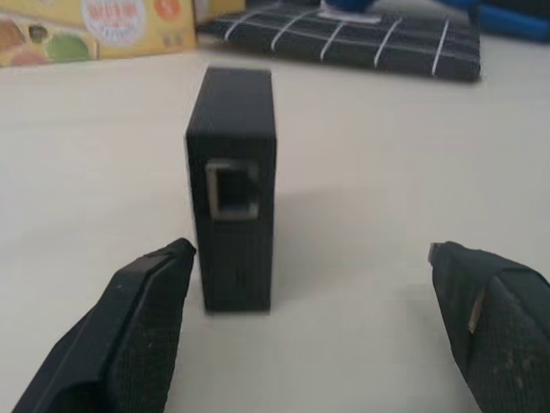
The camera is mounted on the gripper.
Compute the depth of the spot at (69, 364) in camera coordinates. Looks like 58 mm.
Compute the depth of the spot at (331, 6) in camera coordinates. Looks like 368 mm.
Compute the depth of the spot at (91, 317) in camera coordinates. Looks like 64 mm.
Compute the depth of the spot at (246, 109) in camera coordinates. Looks like 93 mm.
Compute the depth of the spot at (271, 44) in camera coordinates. Looks like 302 mm.
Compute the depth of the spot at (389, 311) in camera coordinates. Looks like 110 mm.
